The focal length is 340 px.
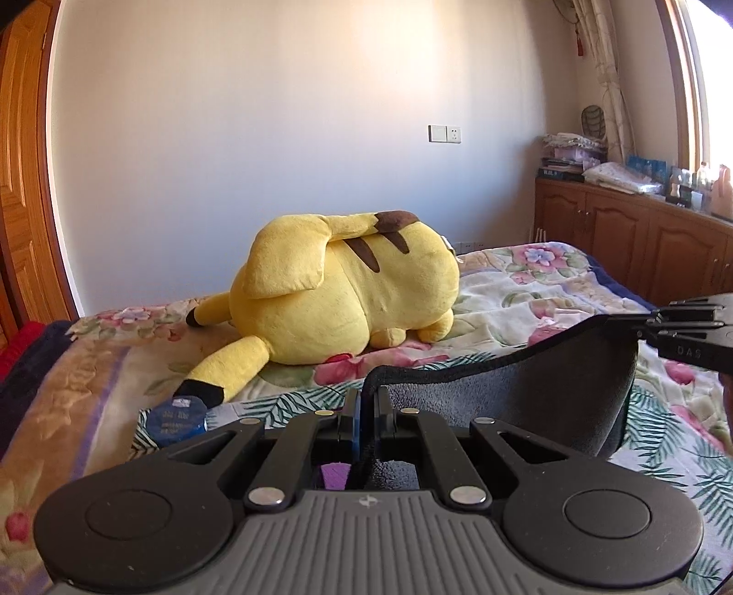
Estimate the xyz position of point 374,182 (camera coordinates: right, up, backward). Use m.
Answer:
(0.015, 0.582, -1.393)

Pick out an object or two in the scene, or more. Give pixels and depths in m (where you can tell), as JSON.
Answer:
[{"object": "towel", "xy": [541, 394]}, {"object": "floral bedspread", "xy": [504, 293], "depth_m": 0.714}, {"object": "small blue cup", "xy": [177, 421], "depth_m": 0.270}, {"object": "large yellow plush toy", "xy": [348, 289], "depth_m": 0.493}]

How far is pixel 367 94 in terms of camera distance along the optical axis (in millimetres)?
1221

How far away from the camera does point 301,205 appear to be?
1358 mm

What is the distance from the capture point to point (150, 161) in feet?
3.555

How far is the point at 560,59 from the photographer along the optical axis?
1.290 meters

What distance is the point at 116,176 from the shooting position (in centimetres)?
105.2

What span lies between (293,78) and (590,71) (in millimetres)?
1601

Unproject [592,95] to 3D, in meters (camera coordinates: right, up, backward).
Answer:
(1.243, 1.247, -1.299)

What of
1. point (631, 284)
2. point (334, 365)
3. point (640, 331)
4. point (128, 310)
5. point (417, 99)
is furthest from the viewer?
point (417, 99)

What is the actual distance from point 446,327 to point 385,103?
3.805 feet

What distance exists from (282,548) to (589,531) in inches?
2.12

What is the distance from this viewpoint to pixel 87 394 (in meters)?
0.364

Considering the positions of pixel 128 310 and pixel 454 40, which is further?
pixel 454 40

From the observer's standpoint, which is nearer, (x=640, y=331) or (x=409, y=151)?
(x=640, y=331)

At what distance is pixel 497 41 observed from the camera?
3.965 feet

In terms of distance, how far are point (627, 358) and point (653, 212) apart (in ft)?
4.063

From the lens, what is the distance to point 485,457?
0.079 meters
